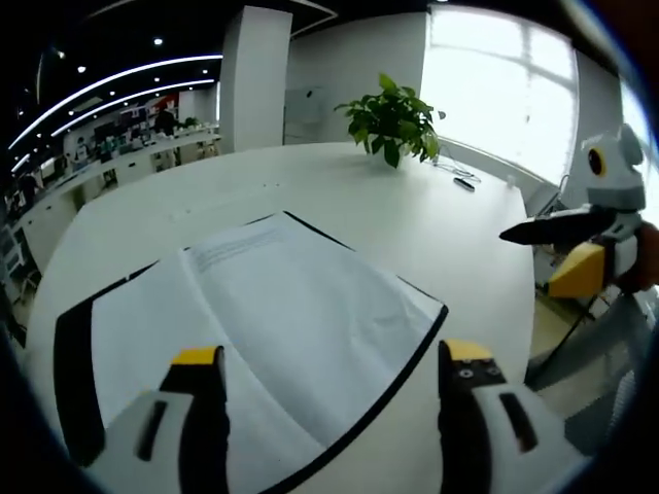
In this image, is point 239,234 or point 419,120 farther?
point 419,120

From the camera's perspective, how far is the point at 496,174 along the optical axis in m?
1.578

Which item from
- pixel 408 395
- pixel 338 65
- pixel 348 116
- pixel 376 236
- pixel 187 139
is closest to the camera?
pixel 408 395

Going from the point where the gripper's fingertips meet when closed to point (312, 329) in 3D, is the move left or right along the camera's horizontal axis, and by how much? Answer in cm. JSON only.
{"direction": "left", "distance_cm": 2.1}

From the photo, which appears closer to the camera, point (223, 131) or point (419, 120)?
point (419, 120)

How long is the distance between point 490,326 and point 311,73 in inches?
147.49

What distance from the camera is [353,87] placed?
2.314 meters

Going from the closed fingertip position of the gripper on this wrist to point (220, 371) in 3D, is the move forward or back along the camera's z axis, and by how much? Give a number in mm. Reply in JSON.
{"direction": "back", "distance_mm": 38}

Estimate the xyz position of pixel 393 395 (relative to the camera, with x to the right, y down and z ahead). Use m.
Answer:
(0.052, 0.125, 0.144)

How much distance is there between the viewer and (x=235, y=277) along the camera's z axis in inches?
9.08

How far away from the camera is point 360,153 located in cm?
101.0

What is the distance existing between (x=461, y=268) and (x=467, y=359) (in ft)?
0.877

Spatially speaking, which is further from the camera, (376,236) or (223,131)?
(223,131)

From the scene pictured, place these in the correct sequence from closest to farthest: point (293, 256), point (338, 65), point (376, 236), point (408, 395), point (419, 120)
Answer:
point (408, 395)
point (293, 256)
point (376, 236)
point (419, 120)
point (338, 65)

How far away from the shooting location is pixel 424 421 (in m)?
0.121

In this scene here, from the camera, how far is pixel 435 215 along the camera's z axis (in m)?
0.450

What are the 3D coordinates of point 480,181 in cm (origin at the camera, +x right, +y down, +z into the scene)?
(80.7, -35.2, 93.6)

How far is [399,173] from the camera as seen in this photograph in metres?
0.737

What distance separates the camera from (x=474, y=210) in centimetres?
52.4

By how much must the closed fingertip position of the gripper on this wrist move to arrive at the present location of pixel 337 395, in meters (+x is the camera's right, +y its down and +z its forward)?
(0.001, 0.054, 0.020)

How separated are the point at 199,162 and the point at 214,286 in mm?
824

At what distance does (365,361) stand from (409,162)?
3.391 feet

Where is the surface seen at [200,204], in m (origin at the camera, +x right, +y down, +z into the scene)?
(-0.291, -0.094, 0.411)

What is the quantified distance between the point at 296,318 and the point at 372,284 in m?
0.094

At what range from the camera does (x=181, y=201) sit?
0.424m

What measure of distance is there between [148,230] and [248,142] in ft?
8.459

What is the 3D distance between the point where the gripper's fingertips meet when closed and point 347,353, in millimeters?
62
